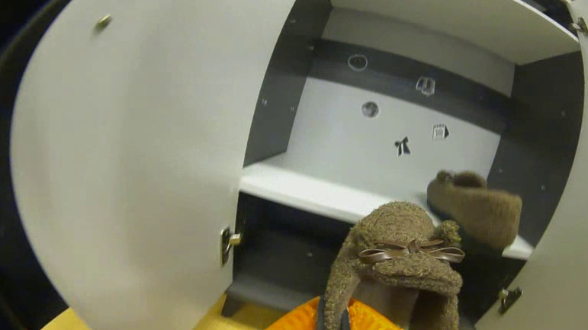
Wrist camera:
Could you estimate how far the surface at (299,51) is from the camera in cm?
41.3 cm
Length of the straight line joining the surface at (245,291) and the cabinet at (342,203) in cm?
26.4 cm
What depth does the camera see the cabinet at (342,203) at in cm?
31.7 cm
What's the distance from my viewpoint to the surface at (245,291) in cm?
38.3 cm
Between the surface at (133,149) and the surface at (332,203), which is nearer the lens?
the surface at (133,149)
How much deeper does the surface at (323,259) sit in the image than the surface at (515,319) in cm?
33.8 cm
